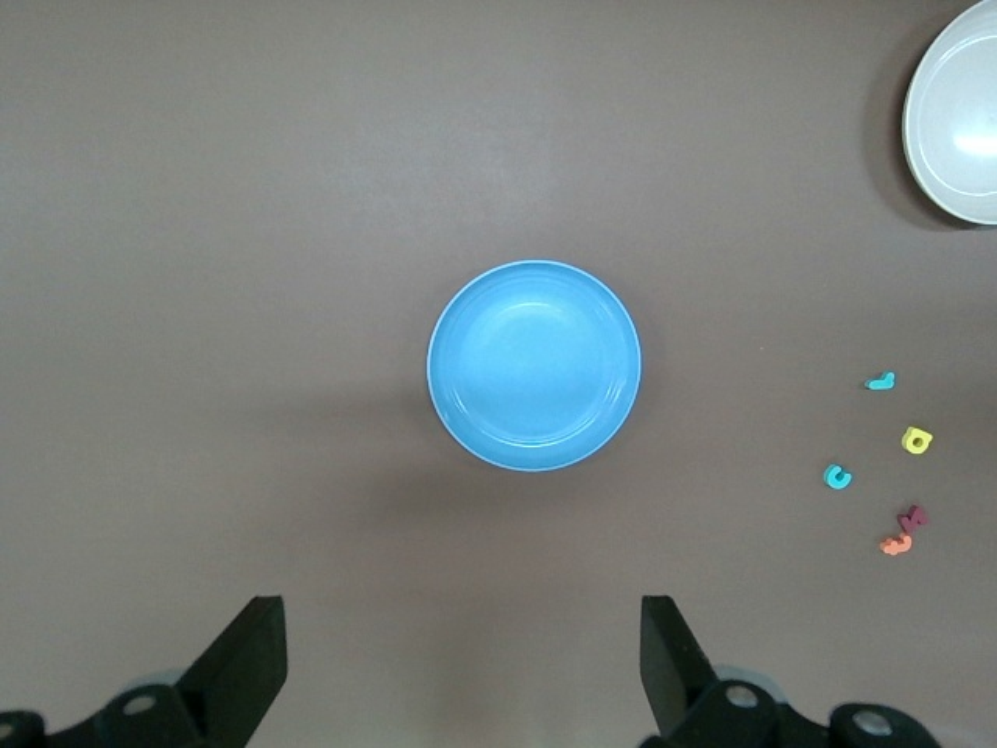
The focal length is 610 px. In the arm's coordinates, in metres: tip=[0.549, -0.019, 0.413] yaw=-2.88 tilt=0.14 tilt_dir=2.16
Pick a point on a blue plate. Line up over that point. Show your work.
Blue plate: at (535, 346)
Where the gripper would land: (472, 352)
Gap right in the picture ≈ 0.059 m
Gap up in the picture ≈ 0.003 m
Picture right, in the arm's axes = (cos(yaw), sin(yaw)) = (cos(-2.88), sin(-2.88)) = (-0.966, -0.259)
Picture up, in the arm's axes = (-sin(yaw), cos(yaw)) = (0.259, -0.966)
Move = gap right × picture right + gap up × picture up = 0.059 × (-0.966, -0.259) + 0.003 × (0.259, -0.966) = (-0.056, -0.018) m
Target = tip + move = (0.549, -0.019) + (-0.056, -0.018) = (0.493, -0.037) m
Length of the move = √((-0.056)² + (-0.018)²) = 0.059 m
Lined up to begin with (within 0.02 m)? 0.059 ≥ 0.02, so no
